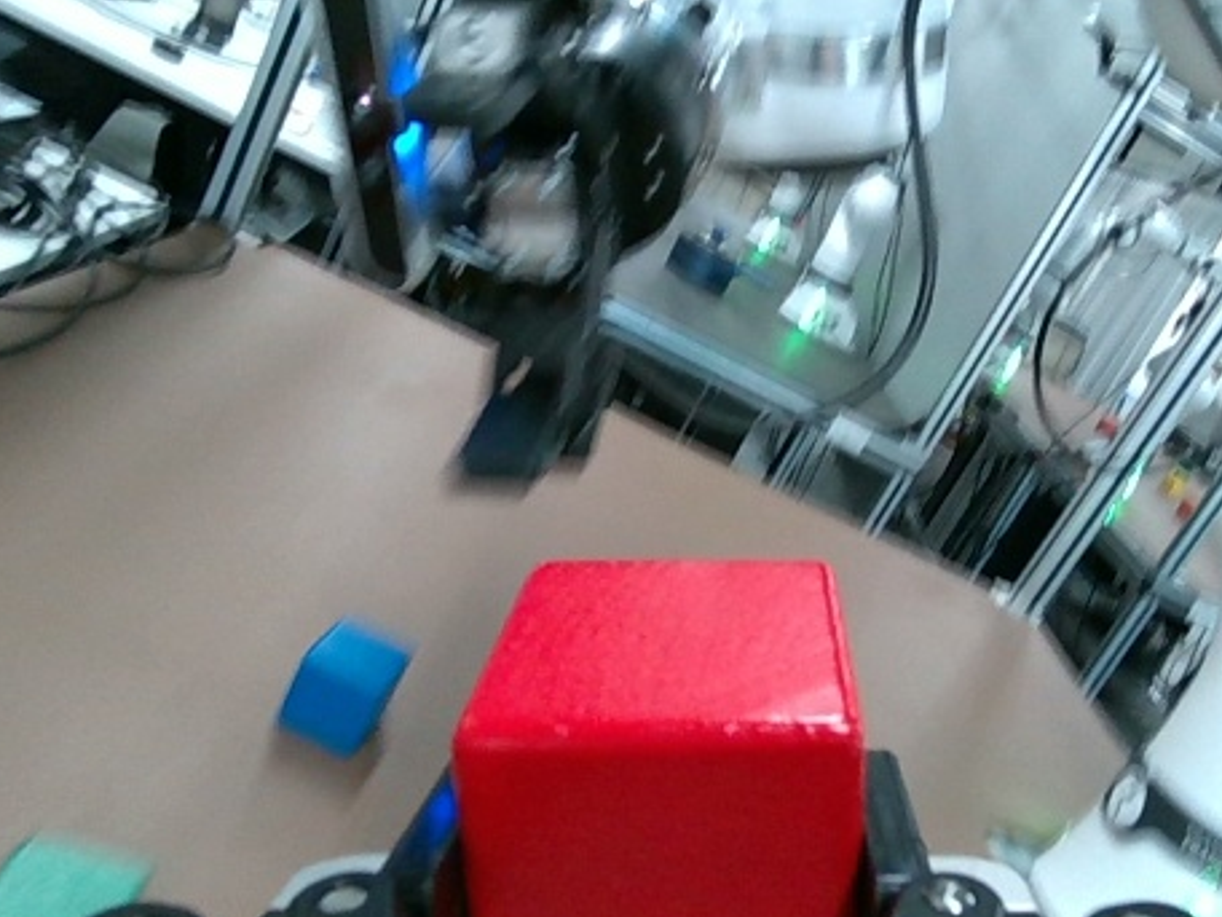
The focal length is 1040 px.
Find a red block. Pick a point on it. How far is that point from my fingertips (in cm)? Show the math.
Where the fingertips would meet: pixel (672, 804), depth ≈ 16.4 cm
Red block: pixel (660, 749), depth ≈ 12.5 cm
Forward = object depth - fingertip depth = 12.5 - 16.4 = -3.9 cm
Right of the fingertips ≈ 0.1 cm
Down from the fingertips ≈ -2.2 cm
Straight-line distance = √(forward² + right² + down²) = √((-3.9)² + 0.1² + (-2.2)²) = 4.5 cm
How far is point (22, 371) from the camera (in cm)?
78.8
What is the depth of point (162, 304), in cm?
100.9
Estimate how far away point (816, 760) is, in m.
0.12
